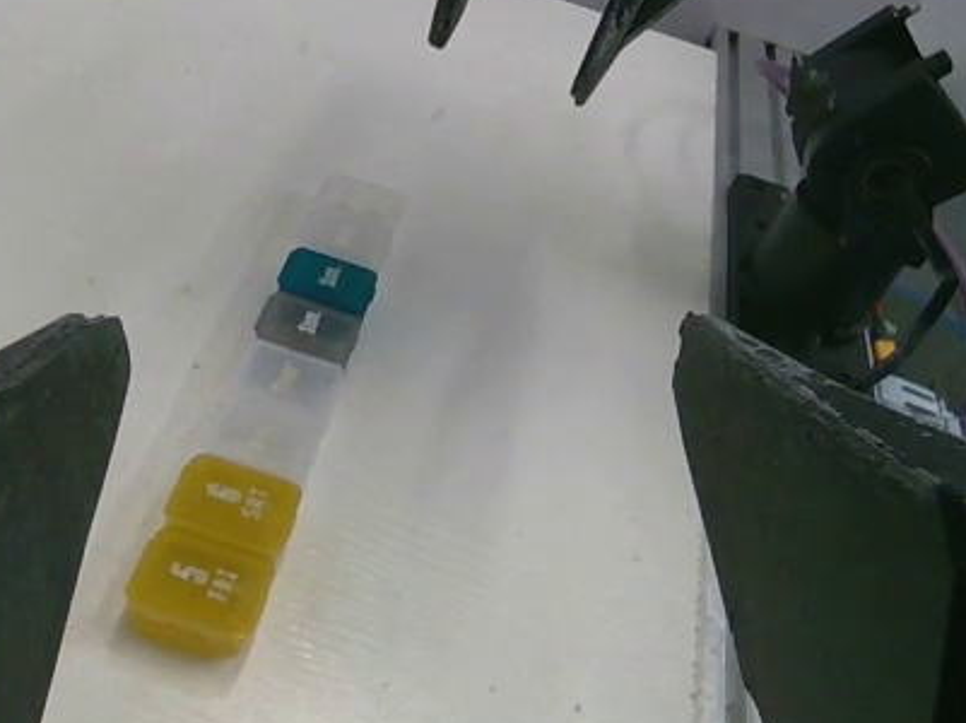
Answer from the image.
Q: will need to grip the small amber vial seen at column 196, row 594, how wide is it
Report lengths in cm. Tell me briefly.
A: I'd say 4.1 cm.
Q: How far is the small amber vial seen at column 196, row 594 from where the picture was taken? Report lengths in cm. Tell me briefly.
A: Around 28.7 cm.
